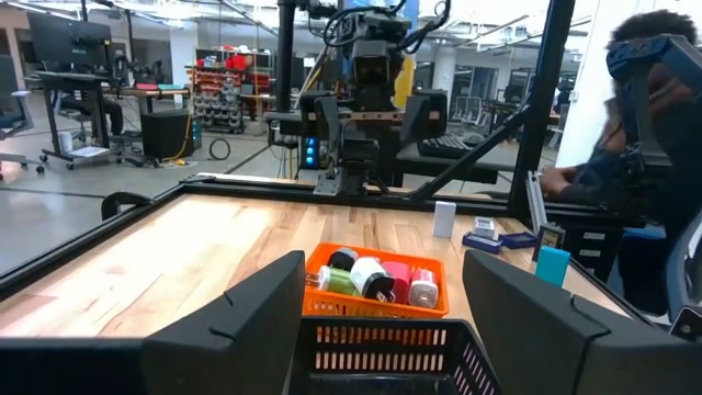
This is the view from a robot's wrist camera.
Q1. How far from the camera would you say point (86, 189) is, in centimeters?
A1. ~311.4 centimeters

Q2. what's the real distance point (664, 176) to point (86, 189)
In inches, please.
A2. ~151.4 inches

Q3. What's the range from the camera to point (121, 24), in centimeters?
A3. ~397.0 centimeters

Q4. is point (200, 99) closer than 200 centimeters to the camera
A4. no

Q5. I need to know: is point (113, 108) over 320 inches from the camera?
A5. no

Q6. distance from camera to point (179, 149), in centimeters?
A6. ~393.6 centimeters

